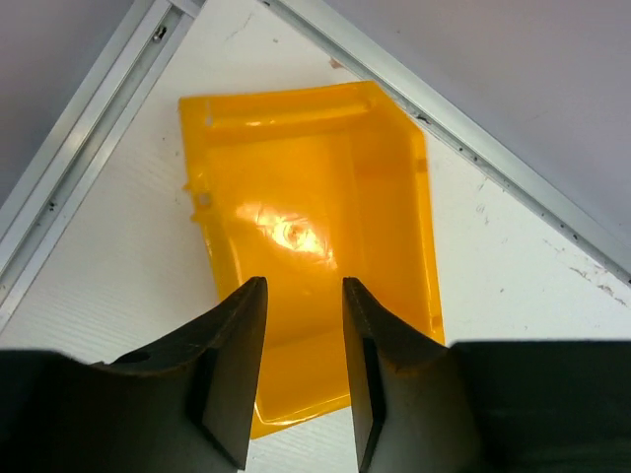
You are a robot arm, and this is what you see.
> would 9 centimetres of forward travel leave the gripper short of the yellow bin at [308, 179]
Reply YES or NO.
YES
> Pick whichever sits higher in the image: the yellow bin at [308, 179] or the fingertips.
the yellow bin at [308, 179]
